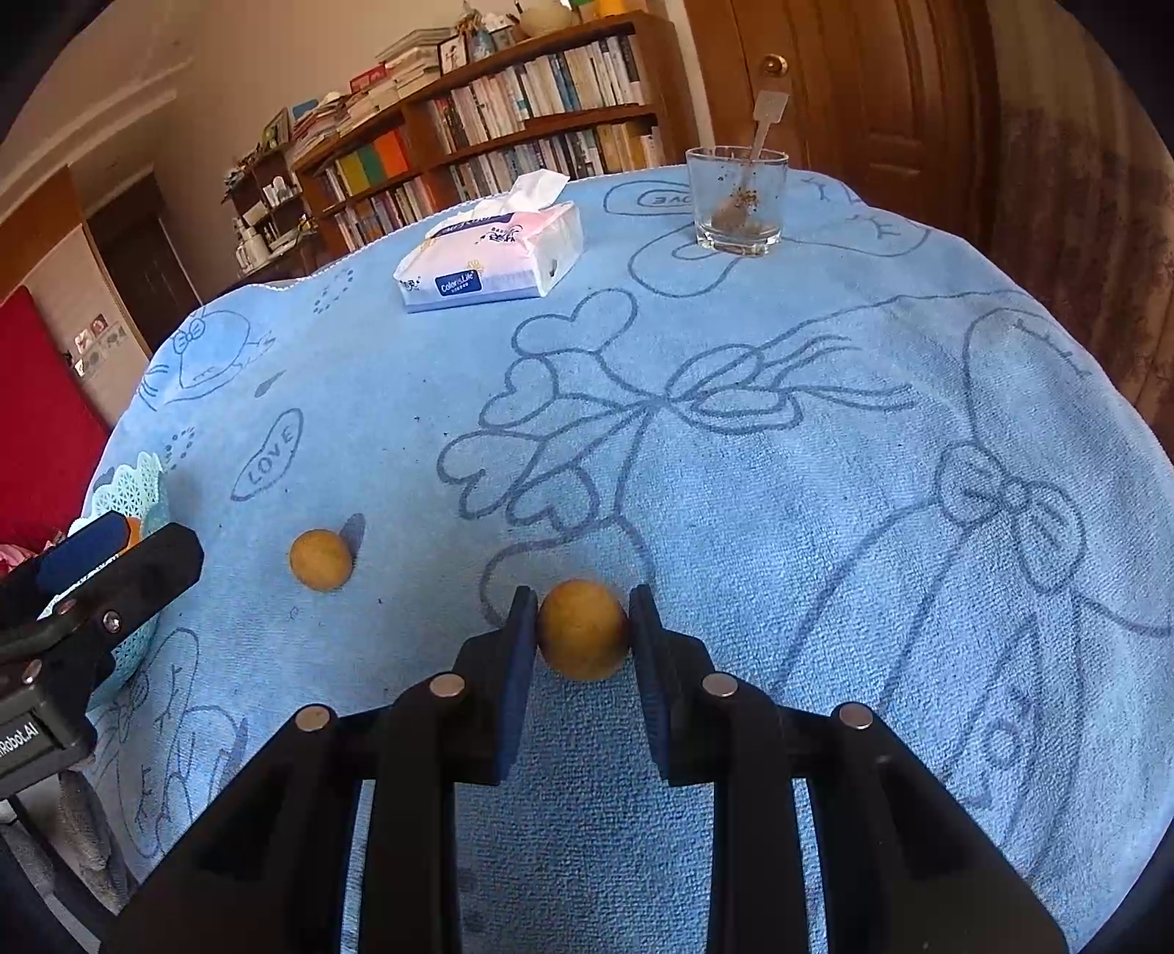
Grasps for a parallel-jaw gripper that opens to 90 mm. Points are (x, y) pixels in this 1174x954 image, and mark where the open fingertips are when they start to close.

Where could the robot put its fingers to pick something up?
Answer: [[298, 610], [361, 524]]

